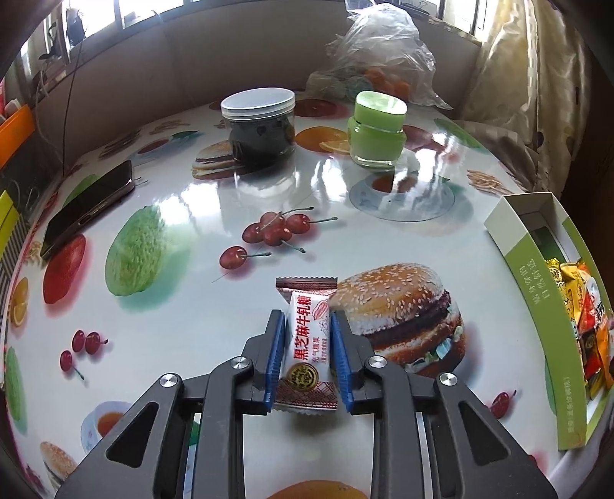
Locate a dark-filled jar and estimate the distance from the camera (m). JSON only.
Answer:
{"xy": [257, 126], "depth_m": 0.184}

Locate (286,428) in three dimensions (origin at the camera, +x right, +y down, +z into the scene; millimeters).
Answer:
(-9, 86, 96)

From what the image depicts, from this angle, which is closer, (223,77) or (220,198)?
(220,198)

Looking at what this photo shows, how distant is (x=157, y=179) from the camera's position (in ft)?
0.675

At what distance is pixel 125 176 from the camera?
0.199m

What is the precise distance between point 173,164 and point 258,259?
0.562 ft

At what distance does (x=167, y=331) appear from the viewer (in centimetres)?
12.3

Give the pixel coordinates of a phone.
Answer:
[88, 207]

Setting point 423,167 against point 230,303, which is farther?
point 423,167

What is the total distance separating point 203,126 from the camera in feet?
0.897

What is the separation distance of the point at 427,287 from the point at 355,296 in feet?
0.167

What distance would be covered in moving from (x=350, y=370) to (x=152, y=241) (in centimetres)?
17.0

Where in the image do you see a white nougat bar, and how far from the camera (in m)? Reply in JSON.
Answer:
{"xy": [309, 337], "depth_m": 0.108}

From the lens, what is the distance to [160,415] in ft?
0.157

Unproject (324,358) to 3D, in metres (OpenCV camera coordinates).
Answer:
(0.009, 0.047, 0.102)

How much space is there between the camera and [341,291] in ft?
0.458

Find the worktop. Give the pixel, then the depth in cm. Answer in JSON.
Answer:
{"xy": [153, 326], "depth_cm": 12.4}

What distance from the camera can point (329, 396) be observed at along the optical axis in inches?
3.71

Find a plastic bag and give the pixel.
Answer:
[380,57]

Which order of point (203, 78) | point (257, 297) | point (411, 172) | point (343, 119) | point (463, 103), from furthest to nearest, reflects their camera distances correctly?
point (463, 103), point (203, 78), point (343, 119), point (411, 172), point (257, 297)

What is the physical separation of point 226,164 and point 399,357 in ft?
0.728

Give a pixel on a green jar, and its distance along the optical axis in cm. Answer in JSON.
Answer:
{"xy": [378, 128], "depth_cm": 17.5}

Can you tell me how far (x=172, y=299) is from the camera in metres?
0.134
